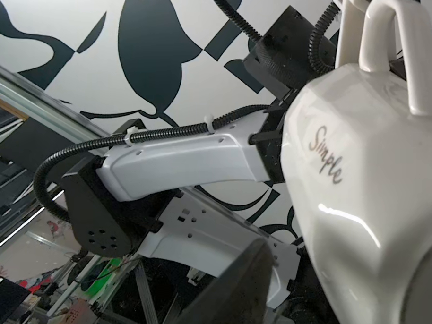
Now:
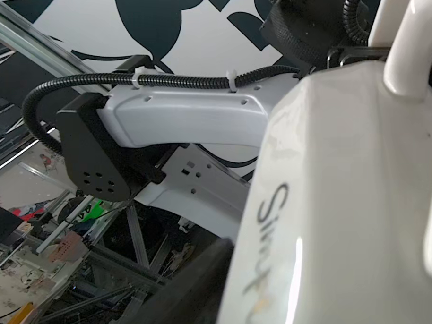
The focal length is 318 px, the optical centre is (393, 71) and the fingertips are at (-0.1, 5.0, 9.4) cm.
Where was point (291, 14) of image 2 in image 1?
[273, 49]
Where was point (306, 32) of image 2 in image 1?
[284, 64]
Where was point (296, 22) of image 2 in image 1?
[277, 55]
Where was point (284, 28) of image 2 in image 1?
[268, 59]
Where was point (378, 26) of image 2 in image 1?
[341, 49]
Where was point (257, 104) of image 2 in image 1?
[233, 139]
